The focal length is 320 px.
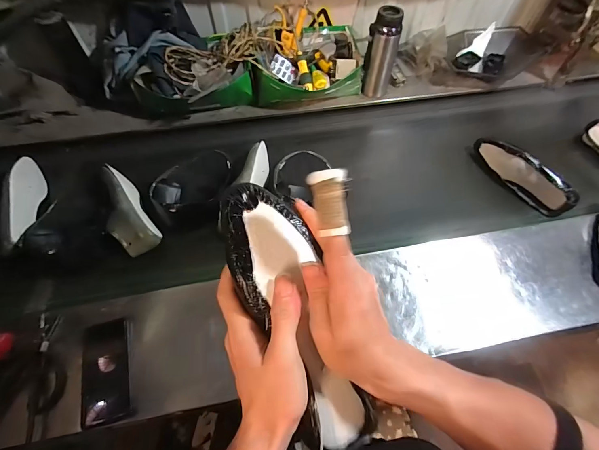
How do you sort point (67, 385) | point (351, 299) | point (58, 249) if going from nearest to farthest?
point (351, 299) → point (67, 385) → point (58, 249)

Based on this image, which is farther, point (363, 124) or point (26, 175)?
point (363, 124)

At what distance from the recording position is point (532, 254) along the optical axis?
744mm

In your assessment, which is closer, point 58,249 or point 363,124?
point 58,249

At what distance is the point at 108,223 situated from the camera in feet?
2.45

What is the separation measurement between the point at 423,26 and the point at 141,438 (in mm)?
1735

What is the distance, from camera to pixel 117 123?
0.95 m

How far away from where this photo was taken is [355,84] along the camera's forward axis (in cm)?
93.5

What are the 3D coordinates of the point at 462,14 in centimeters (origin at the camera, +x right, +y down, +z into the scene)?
(53.0, -68.1, 101.1)

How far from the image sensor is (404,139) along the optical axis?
1.02 m

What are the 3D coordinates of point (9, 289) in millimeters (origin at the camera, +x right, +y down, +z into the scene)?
(-637, 142, 707)

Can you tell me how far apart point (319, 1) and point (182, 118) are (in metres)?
0.51

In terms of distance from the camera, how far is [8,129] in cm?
101.7

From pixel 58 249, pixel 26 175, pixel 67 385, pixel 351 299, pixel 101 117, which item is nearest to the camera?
pixel 351 299

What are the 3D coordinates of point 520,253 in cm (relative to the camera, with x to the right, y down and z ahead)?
(52.0, 6.6, 74.3)

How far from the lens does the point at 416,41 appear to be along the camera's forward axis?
1.03 metres

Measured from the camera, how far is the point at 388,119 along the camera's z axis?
1.03 metres

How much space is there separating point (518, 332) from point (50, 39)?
4.369ft

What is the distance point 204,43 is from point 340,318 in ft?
3.09

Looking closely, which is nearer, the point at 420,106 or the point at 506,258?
the point at 506,258

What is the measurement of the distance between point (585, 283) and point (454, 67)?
721mm

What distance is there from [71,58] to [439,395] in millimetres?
1139

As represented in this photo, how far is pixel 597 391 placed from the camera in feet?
4.34
